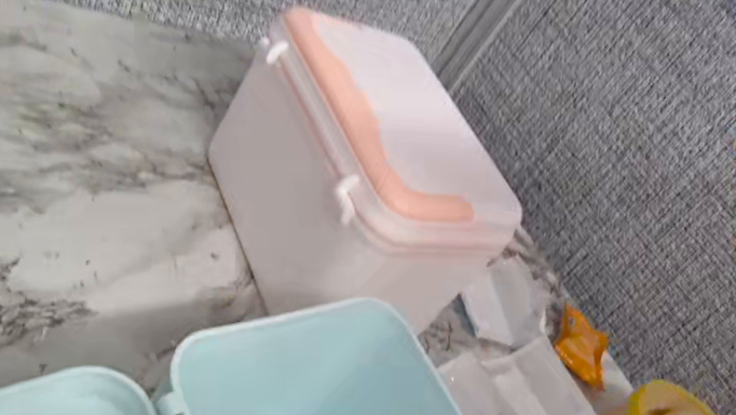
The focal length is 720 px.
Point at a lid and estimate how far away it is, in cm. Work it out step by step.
Pixel: (417, 152)
Endpoints: (315, 11), (457, 224)
Size in the image = sqrt((457 - 315)^2 + (224 - 11)^2) = 256 px
Actual size ≈ 18.7 cm
Distance = focal length * actual size / size in the image = 720 * 18.7 / 256 = 52.6 cm
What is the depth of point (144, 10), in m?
0.75
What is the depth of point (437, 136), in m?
0.53
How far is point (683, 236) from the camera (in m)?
0.83
